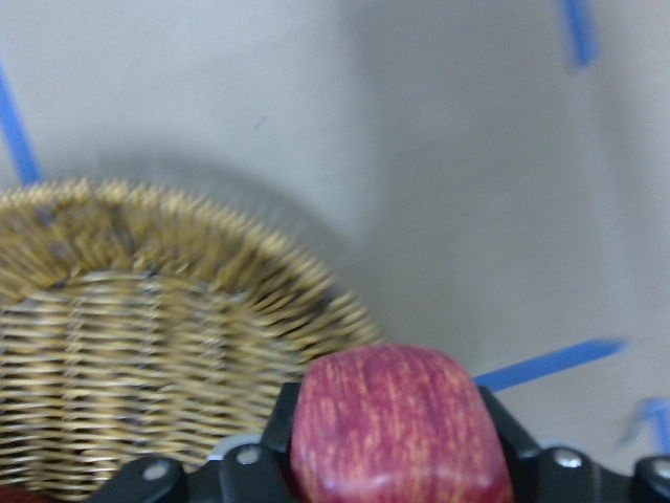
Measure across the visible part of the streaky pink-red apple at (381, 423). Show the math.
Real size ~ 4.7 cm
Endpoints: (294, 423), (491, 423)
Size in pixels = 491 - 294 = 197 px
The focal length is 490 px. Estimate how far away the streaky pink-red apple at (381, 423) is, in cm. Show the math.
Distance = focal length * real size / size in pixels = 490 * 4.7 / 197 = 11.7 cm
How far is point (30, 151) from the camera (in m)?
0.211
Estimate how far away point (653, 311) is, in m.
0.221
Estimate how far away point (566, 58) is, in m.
0.204
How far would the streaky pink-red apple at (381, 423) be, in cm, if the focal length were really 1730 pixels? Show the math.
Distance = focal length * real size / size in pixels = 1730 * 4.7 / 197 = 41.3 cm
